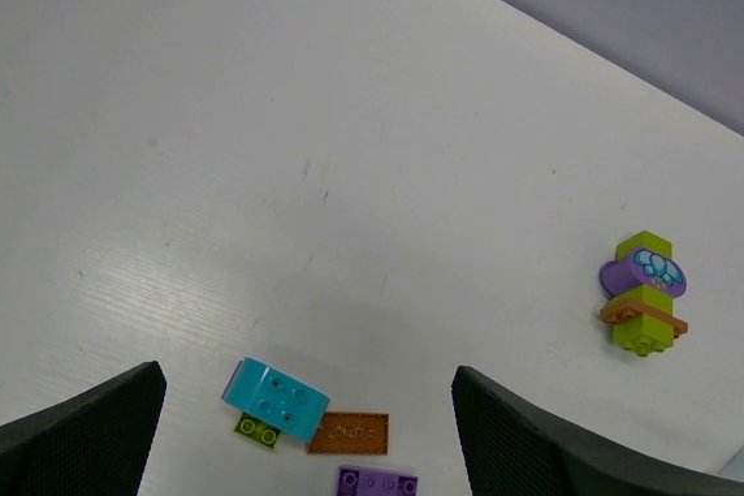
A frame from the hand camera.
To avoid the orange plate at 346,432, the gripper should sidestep left.
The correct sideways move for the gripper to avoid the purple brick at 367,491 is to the left.
